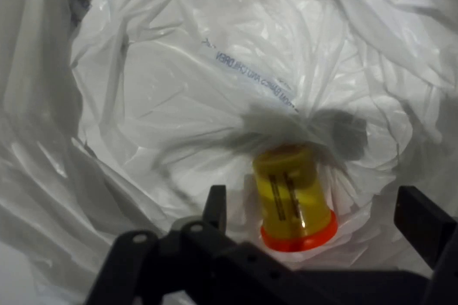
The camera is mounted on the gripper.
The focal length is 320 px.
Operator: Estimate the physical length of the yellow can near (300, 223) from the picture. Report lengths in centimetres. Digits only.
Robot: 6.6
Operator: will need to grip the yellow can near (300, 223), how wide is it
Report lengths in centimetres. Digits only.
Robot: 4.1
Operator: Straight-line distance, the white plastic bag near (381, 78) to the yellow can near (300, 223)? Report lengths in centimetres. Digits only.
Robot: 10.1
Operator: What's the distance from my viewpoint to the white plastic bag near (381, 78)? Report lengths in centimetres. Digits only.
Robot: 19.0
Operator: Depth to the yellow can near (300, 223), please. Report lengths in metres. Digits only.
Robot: 0.195
